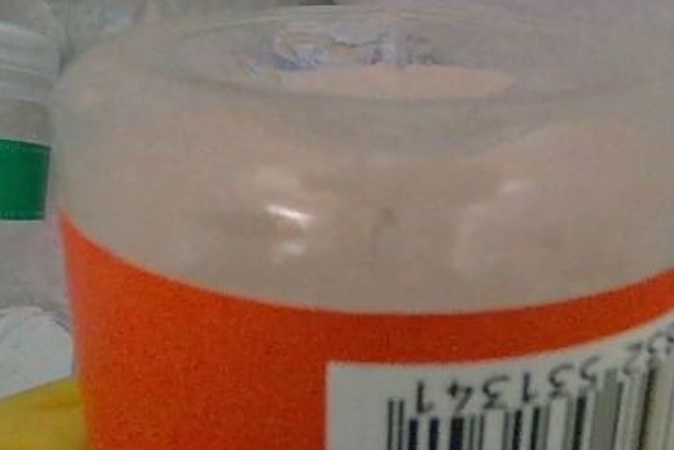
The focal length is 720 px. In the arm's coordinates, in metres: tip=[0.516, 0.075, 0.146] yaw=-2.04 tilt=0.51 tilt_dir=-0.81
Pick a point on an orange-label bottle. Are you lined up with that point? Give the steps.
Orange-label bottle: pixel (395, 234)
Where the gripper would land: (379, 397)
Gap right in the picture: about -0.007 m (measured in the arm's xy plane; from this camera angle, the point appears right of the landing spot)
Gap up in the picture: about 0.028 m
Picture right, in the arm's axes = (cos(yaw), sin(yaw)) = (cos(-2.04), sin(-2.04)) = (-0.452, -0.892)
Picture up, in the arm's axes = (-sin(yaw), cos(yaw)) = (0.892, -0.452)
Move = gap right * picture right + gap up * picture up = -0.007 * (-0.452, -0.892) + 0.028 * (0.892, -0.452) = (0.028, -0.006) m
New position = tip + move = (0.516, 0.075) + (0.028, -0.006) = (0.544, 0.069) m
Length of the move = sqrt(0.028^2 + (-0.006)^2) = 0.029 m
Lined up (within 0.02 m)? 0.029 >= 0.02, so no
